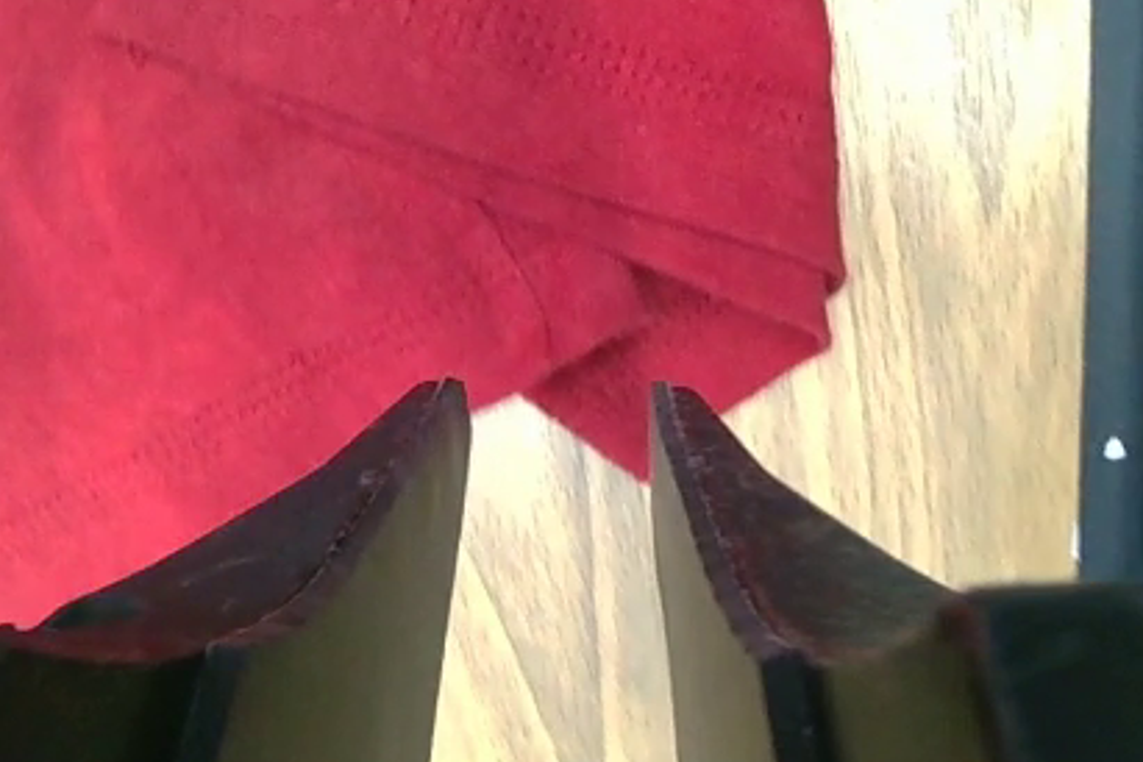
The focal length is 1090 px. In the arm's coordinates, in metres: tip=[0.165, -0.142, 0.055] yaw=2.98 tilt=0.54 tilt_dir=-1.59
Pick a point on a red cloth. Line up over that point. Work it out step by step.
Red cloth: at (251, 18)
Going straight down, the gripper lands at: (578, 316)
Error right in the image ~ -0.052 m
Error up in the image ~ 0.047 m
Image right, in the arm's axes = (cos(yaw), sin(yaw)) = (cos(2.98), sin(2.98)) = (-0.987, 0.161)
Image up, in the arm's axes = (-sin(yaw), cos(yaw)) = (-0.161, -0.987)
Move = error right * image right + error up * image up = -0.052 * (-0.987, 0.161) + 0.047 * (-0.161, -0.987) = (0.044, -0.055) m
New position = tip + move = (0.165, -0.142) + (0.044, -0.055) = (0.209, -0.197) m
Length of the move = sqrt(0.044**2 + (-0.055)**2) = 0.070 m
Lined up to begin with (within 0.02 m)? 0.070 >= 0.02, so no
